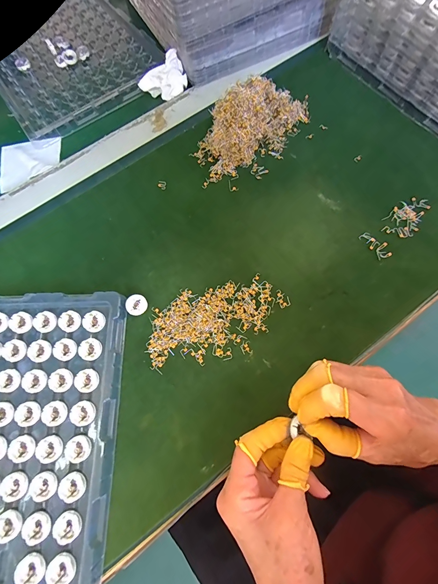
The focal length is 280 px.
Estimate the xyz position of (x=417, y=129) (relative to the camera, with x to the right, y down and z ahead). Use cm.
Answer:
(27.3, -22.3, 38.9)

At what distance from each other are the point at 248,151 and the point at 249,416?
32.0 centimetres

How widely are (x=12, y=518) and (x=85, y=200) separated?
1.147ft

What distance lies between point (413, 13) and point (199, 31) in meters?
0.262

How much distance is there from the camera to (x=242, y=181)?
0.374 metres

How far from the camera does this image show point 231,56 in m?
0.420

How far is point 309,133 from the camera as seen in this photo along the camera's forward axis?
1.288ft

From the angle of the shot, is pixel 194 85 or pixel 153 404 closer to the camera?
pixel 153 404

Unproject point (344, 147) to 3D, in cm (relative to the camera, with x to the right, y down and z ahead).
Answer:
(17.0, -19.7, 38.5)

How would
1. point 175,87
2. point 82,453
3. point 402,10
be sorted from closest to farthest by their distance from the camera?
point 82,453
point 402,10
point 175,87

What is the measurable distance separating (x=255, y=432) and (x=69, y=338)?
0.219 m

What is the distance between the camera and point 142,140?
1.335ft

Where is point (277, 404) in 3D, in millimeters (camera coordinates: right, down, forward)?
(60, 115, 289)

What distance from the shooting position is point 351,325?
0.308 metres

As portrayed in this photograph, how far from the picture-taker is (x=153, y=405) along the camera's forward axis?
0.293m

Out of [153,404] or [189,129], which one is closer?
[153,404]

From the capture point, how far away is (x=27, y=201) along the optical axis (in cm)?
38.3

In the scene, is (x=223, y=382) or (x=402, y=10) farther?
(x=402, y=10)

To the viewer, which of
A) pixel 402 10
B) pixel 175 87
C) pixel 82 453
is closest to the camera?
pixel 82 453

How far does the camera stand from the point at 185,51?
398mm

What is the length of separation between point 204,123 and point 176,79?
93 millimetres

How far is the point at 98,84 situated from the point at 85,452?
53.0 centimetres

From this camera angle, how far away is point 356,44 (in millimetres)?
399
